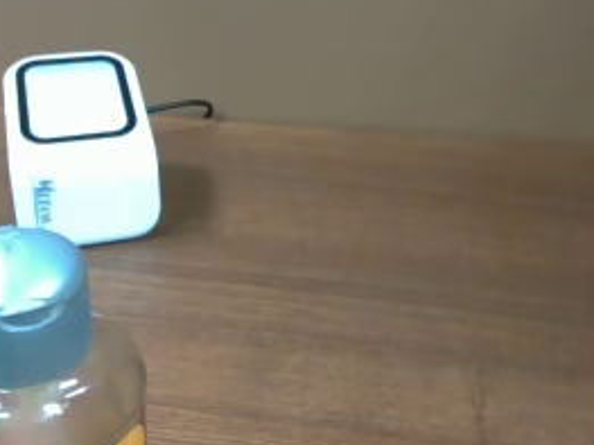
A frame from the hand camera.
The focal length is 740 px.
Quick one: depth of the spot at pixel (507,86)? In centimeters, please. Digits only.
59.3

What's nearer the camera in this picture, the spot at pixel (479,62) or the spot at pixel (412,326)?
spot at pixel (412,326)

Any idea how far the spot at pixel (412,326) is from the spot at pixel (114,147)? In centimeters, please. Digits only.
20.6

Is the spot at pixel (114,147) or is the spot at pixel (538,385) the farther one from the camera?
spot at pixel (114,147)

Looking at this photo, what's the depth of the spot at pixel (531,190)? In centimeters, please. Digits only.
54.1

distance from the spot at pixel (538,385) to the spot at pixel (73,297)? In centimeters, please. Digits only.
27.9

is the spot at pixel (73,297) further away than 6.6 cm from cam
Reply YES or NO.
YES.

